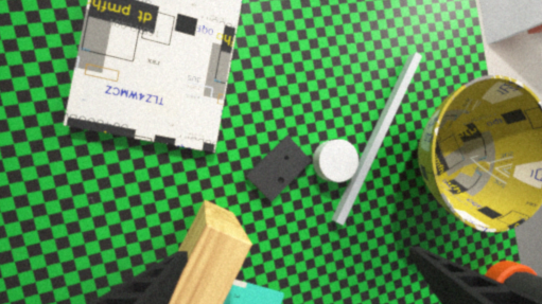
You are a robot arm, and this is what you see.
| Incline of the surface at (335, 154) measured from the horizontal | 0° |
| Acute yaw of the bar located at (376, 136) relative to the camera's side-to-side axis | 63° |
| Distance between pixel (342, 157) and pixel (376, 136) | 6 cm |
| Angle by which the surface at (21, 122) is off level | 0° |
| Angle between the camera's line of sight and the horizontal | 77° |
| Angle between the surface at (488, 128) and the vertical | 37° |
